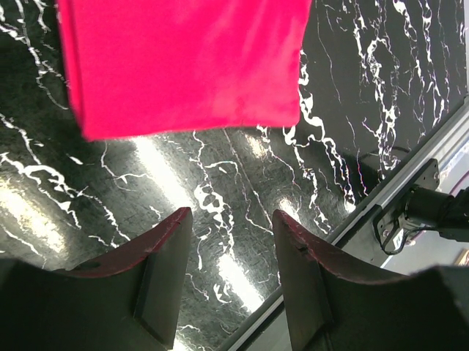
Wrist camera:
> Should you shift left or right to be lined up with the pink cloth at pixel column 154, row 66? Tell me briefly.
I'm going with left.
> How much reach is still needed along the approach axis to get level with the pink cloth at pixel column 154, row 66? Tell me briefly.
I'd say 0.14 meters.
